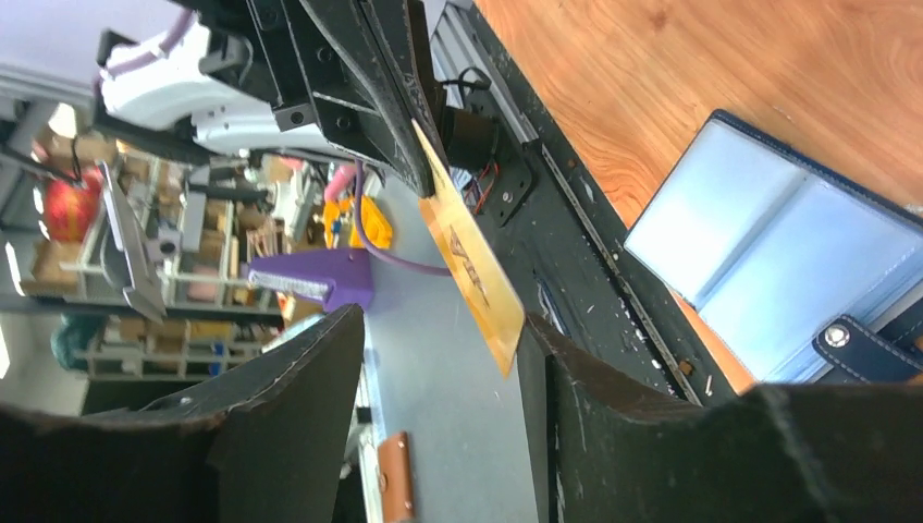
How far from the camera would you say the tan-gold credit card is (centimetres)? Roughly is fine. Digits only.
15
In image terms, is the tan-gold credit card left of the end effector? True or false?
false
